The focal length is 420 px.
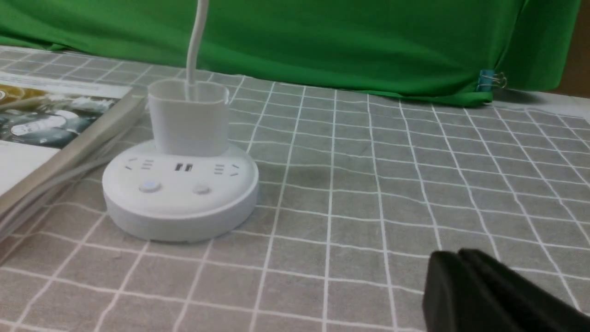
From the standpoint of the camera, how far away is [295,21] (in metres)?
0.647

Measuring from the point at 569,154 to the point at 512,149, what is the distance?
7.9cm

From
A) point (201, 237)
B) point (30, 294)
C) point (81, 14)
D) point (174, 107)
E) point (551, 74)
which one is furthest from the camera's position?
point (551, 74)

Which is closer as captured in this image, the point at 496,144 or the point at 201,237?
the point at 201,237

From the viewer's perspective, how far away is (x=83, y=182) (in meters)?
0.390

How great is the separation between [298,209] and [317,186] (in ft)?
0.145

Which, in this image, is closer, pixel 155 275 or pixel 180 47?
pixel 155 275

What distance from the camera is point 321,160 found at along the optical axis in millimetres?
472

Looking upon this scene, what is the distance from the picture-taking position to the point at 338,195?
42.1 cm

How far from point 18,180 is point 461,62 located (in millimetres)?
598

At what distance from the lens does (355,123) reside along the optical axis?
22.31 inches

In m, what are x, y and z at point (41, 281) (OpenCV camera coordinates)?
(-0.184, 0.076, 0.295)

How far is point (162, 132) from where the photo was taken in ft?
1.264

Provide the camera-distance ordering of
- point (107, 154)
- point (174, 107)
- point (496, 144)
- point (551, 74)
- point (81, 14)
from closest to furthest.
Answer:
point (174, 107) → point (107, 154) → point (496, 144) → point (81, 14) → point (551, 74)

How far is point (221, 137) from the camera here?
39.8 centimetres

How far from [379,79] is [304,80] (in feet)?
0.395

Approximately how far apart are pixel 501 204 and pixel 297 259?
237 millimetres

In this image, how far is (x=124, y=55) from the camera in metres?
0.668

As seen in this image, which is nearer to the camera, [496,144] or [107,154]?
[107,154]

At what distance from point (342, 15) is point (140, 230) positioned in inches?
17.85

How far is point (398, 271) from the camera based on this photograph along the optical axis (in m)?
0.343

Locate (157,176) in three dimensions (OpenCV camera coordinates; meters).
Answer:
(-0.127, 0.003, 0.365)

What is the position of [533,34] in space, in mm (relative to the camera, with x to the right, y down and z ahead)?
(356, -216, 650)
